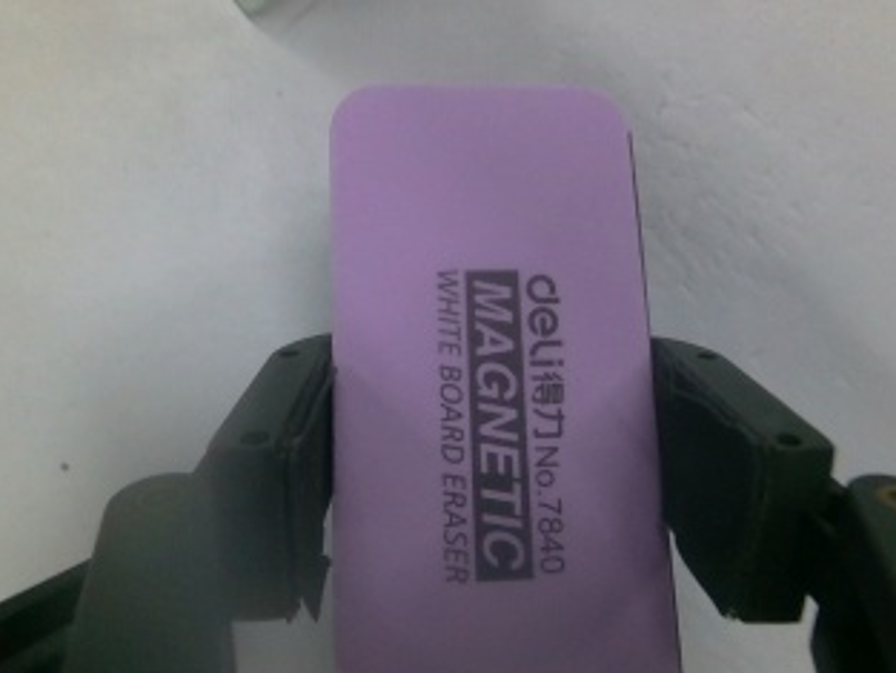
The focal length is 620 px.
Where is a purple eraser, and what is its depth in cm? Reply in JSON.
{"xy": [505, 565], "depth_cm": 8.6}
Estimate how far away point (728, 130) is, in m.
0.156
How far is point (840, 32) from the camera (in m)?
0.166
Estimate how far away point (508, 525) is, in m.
0.087
